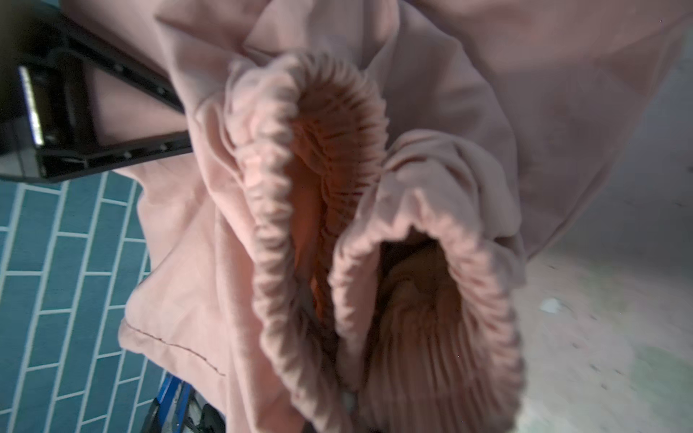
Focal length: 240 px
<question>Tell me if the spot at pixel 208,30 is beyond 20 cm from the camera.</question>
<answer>Nope.</answer>
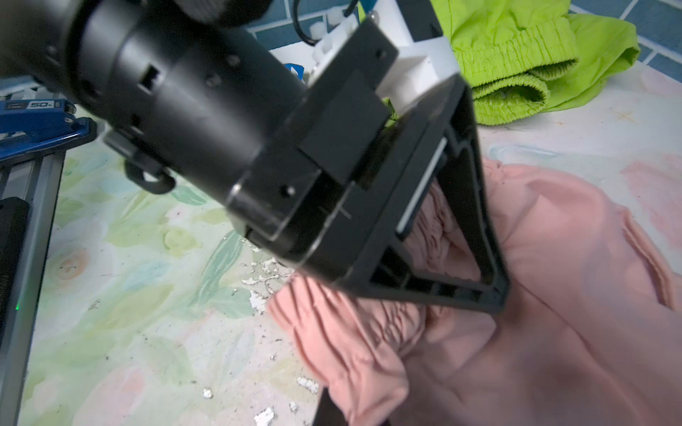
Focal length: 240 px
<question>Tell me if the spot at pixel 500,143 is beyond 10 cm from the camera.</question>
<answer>Yep.</answer>
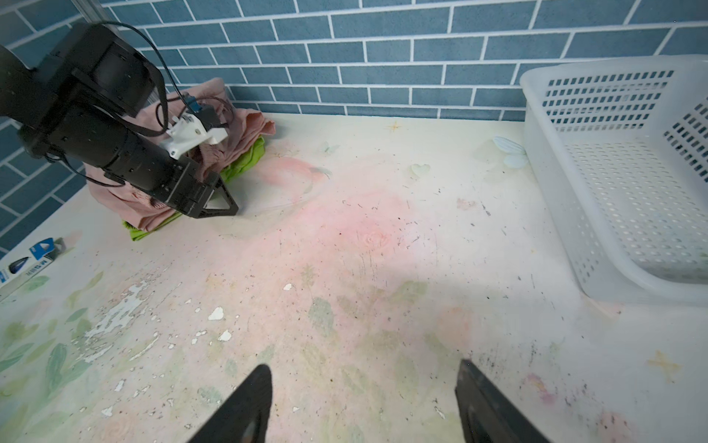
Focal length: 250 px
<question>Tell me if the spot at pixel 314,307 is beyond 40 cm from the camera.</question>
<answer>Nope.</answer>
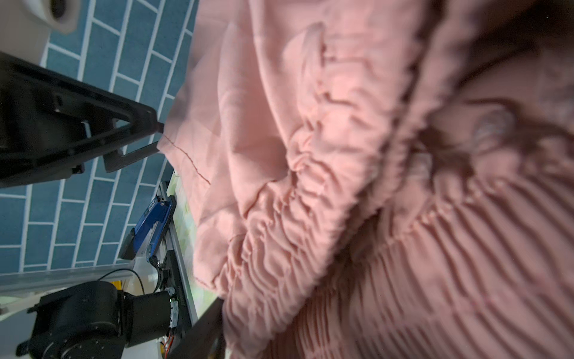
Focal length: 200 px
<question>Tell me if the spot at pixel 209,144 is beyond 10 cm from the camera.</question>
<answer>Yep.</answer>
